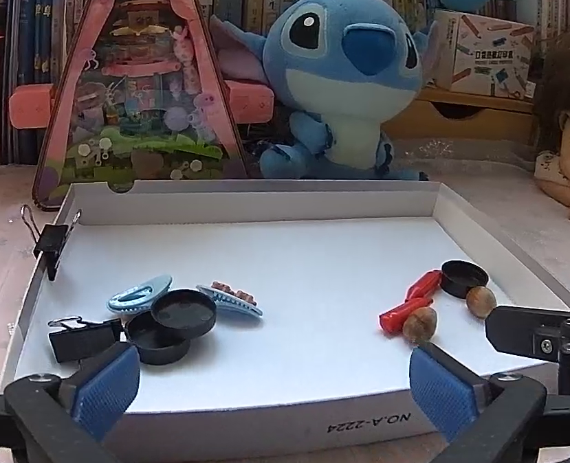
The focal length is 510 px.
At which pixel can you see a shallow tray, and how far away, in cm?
(500, 240), 34.7 cm

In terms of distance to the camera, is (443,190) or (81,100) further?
(443,190)

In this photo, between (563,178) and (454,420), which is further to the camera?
(563,178)

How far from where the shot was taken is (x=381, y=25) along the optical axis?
39.8 centimetres

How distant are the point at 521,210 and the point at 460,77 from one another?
7.19 inches

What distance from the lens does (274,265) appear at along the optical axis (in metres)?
0.339

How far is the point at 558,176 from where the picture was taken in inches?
20.41

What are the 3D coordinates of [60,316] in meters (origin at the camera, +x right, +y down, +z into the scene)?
(-0.122, 0.047, 0.259)

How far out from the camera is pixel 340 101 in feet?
1.379

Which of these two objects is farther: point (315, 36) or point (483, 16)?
point (483, 16)

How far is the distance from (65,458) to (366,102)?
397 mm

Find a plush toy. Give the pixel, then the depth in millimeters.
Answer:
(342,82), 409 millimeters

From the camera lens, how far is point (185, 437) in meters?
0.182

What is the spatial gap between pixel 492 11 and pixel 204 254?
514 mm

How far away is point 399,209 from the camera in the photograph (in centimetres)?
42.3

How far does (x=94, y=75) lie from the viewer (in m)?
0.369

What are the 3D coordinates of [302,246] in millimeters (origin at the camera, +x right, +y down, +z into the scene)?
(13, 11, 366)

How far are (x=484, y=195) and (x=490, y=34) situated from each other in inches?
8.10

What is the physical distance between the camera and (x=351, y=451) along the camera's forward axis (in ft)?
0.678

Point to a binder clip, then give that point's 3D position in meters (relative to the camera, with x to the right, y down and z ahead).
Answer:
(82,335), at (-0.095, 0.049, 0.225)
